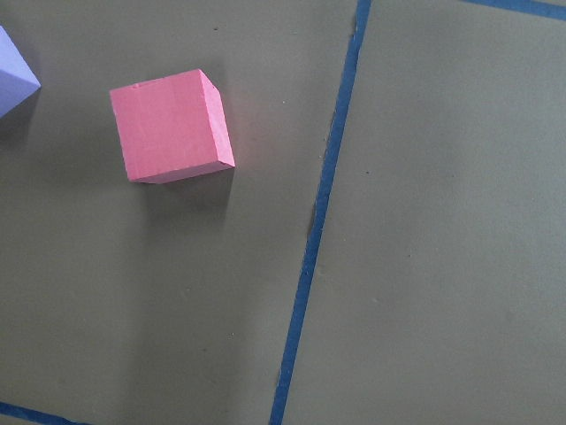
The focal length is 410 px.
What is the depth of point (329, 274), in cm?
32.3
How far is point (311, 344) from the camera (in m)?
0.326
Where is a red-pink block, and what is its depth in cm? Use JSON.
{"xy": [170, 117], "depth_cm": 26.4}
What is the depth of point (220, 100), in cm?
31.8
